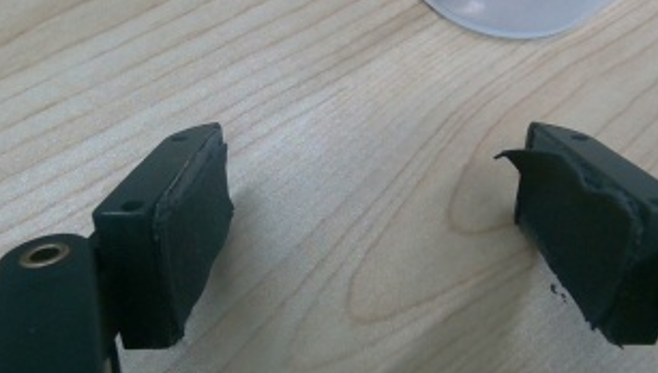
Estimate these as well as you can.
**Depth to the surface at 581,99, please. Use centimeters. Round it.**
Relative to the camera, the surface at 581,99 sits at a depth of 12 cm.

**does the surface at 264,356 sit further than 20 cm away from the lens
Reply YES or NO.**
NO.

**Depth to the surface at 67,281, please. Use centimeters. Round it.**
The picture puts the surface at 67,281 at a depth of 6 cm.

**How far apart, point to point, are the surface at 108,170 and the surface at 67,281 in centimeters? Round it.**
Straight-line distance, the surface at 108,170 to the surface at 67,281: 6 cm.

